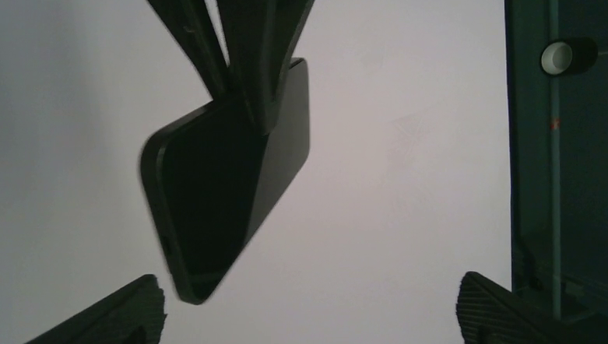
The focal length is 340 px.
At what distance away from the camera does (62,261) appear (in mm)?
489

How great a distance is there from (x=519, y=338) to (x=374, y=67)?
0.56m

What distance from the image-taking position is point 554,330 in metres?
0.06

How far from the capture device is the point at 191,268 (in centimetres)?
11.1

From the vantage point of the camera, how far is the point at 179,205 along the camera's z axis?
0.340ft

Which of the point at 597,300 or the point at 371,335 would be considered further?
the point at 597,300

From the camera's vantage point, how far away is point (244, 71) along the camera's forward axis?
5.04 inches

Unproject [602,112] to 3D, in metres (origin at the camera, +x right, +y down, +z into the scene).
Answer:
(1.513, -0.301, 1.664)

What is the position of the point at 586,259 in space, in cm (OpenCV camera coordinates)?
(159.5, 49.3, 184.8)

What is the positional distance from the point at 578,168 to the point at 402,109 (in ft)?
5.80

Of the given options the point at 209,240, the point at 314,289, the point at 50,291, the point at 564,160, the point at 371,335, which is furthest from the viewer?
the point at 564,160

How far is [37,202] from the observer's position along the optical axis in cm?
47.2

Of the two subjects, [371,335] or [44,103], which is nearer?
[44,103]

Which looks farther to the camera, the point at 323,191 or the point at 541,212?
the point at 541,212

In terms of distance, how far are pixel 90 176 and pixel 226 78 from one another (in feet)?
1.46

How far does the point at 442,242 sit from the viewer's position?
667 mm

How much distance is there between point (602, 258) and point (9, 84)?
8.194 ft

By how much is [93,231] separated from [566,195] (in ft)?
7.40

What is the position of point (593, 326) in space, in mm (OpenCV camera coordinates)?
(1647, 878, 1861)

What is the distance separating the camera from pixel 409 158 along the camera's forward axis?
62.1cm

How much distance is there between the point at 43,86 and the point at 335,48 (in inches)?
16.91

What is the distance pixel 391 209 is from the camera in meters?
0.63

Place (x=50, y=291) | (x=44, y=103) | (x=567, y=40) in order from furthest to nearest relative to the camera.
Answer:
(x=567, y=40), (x=50, y=291), (x=44, y=103)
